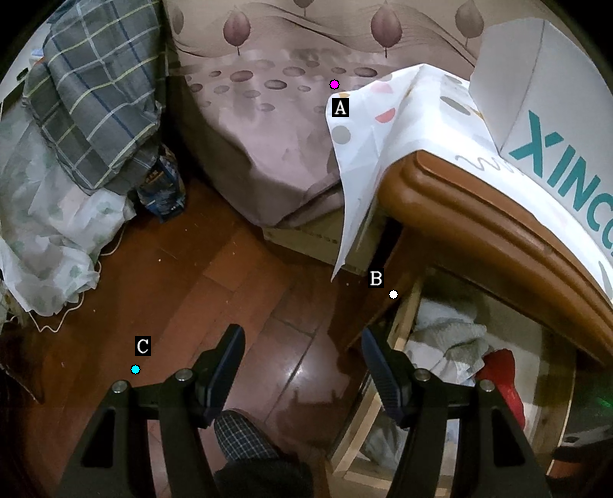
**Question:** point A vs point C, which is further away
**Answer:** point C

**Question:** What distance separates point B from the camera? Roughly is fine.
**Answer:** 9 inches

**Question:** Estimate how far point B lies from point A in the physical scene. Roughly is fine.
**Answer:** 15 inches

